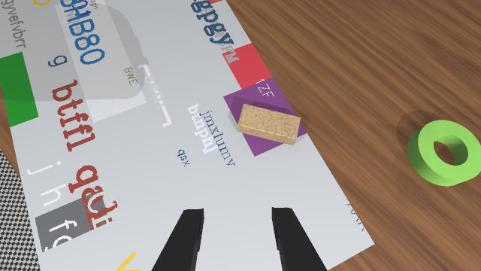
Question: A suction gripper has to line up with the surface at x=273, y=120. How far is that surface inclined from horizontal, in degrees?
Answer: 0

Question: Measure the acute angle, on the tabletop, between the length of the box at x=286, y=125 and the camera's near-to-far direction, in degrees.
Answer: 80

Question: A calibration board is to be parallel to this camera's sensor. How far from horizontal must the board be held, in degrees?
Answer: 23

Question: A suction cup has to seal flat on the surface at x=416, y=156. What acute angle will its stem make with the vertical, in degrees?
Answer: 90

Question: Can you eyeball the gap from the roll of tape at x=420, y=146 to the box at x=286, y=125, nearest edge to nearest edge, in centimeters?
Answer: 11

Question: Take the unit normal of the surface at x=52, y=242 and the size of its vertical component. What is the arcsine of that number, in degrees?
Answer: 90

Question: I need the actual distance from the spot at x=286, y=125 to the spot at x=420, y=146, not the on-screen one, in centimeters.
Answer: 13

